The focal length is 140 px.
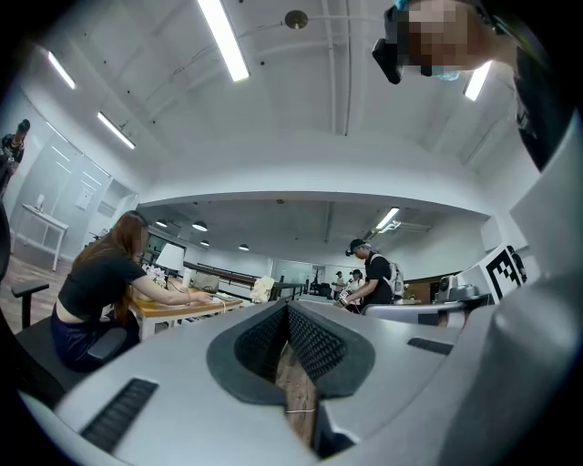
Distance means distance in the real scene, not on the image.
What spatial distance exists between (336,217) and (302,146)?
3.143 metres

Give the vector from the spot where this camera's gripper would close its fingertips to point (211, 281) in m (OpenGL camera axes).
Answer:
(-0.814, -0.459, -1.181)

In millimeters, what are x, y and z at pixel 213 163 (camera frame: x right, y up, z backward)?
(-1514, 1415, -2403)

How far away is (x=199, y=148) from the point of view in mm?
2748

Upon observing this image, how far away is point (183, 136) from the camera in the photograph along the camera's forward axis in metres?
2.432

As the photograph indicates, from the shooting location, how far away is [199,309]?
728 mm

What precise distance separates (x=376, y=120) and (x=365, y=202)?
1.506m

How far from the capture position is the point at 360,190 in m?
1.555

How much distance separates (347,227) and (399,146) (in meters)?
3.692

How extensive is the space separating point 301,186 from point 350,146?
1.106 metres

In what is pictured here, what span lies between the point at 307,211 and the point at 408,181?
3.350m

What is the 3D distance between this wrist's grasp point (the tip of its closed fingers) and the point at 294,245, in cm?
584.6

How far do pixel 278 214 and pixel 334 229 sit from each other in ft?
7.773

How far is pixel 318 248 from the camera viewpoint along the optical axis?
18.789 feet

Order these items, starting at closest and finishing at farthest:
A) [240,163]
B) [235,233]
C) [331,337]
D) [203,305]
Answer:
[331,337], [203,305], [240,163], [235,233]

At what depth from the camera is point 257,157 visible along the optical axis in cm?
216.1

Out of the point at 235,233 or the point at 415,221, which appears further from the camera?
the point at 235,233

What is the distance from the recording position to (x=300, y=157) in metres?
1.967

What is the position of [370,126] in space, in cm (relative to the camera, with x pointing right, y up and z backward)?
(137.2, 179.0, -176.3)

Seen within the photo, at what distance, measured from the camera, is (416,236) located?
3564 mm

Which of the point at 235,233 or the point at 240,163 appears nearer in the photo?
the point at 240,163

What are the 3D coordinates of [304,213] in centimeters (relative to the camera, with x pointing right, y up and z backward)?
(56.8, 69.7, -478.9)

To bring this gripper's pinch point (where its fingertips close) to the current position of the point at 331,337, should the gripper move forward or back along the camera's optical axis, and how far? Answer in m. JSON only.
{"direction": "back", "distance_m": 0.053}

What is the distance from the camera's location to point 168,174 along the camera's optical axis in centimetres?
282.4

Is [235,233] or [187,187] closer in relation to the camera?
[187,187]

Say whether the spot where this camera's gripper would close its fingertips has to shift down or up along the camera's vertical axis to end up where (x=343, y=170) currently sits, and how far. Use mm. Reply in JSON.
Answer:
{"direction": "up", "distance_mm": 918}

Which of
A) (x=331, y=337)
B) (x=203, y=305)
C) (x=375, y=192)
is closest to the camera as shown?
(x=331, y=337)
